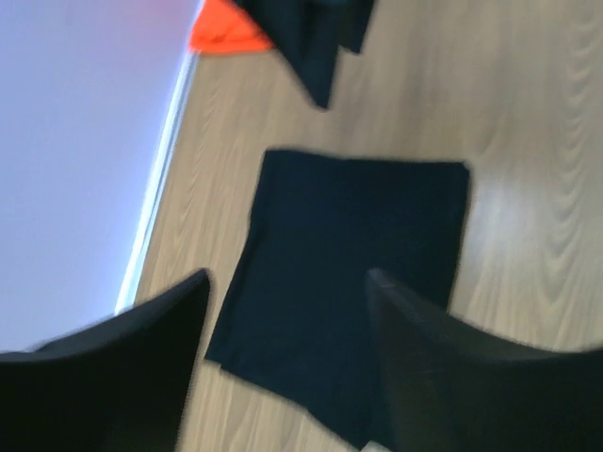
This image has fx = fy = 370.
Question: Estimate the distance between the camera and pixel (54, 175). Roughly is fine.
Answer: 48 centimetres.

Question: Taking depth into account, what's the distance between pixel (439, 436) and pixel (321, 417)? Roughly is fine.
Answer: 33 centimetres.

Question: Is pixel (477, 299) or is the bright orange cloth t-shirt seen at (226, 33) the farther one from the camera?
Answer: The bright orange cloth t-shirt seen at (226, 33).

Question: How far is pixel (250, 434) from me, looking through this camera? Roughly is fine.
Answer: 41 centimetres.

Question: Tell me the distance from the camera to pixel (321, 417). Roughly is fine.
Answer: 36 centimetres.

Question: Roughly how far is the bright orange cloth t-shirt seen at (226, 33) from pixel (250, 434) in the actual scene? Roughly is fine.
Answer: 56 centimetres.

